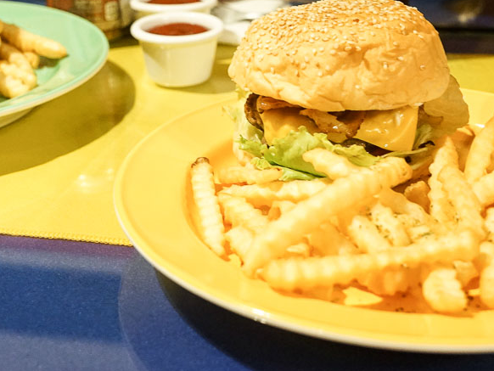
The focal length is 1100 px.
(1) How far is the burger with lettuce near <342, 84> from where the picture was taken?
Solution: Approx. 0.566 metres
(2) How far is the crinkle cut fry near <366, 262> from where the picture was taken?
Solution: Approx. 0.469 metres
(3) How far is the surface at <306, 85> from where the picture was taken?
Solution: Approx. 0.569 metres
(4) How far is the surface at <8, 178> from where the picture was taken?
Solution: Approx. 0.615 metres
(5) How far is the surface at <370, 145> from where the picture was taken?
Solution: Approx. 0.592 metres
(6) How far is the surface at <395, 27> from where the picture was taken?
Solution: Approx. 0.575 metres
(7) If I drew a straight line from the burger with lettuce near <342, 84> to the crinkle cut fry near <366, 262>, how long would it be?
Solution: Approx. 0.121 metres
